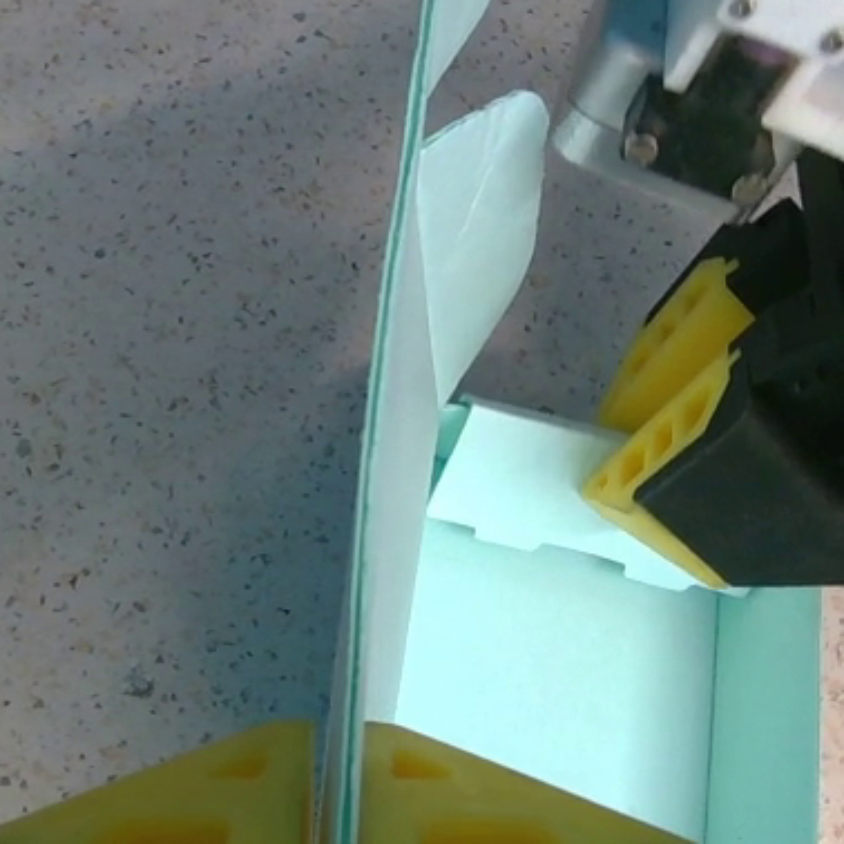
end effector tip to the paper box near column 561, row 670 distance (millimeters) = 169
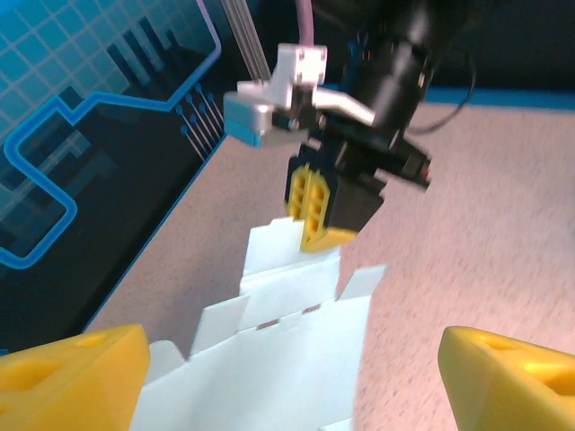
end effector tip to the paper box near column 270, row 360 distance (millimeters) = 202
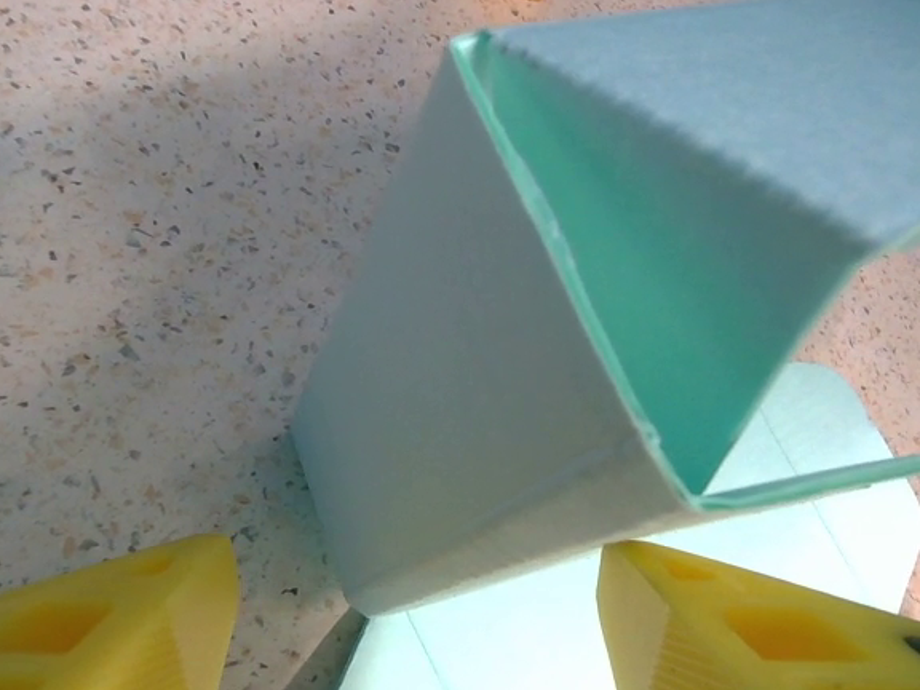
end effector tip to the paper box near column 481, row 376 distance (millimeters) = 36
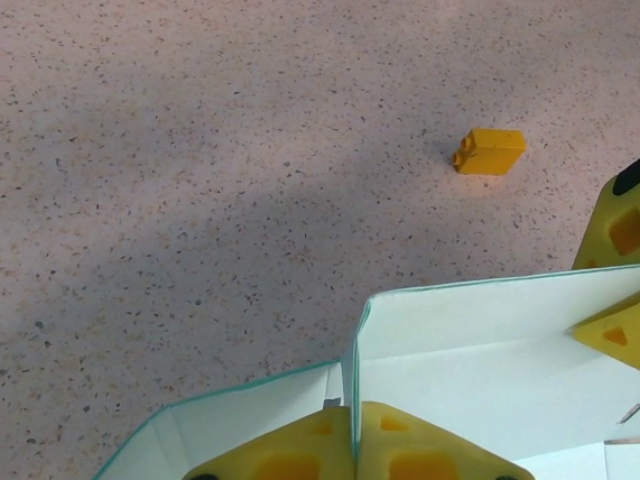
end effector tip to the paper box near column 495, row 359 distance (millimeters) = 57
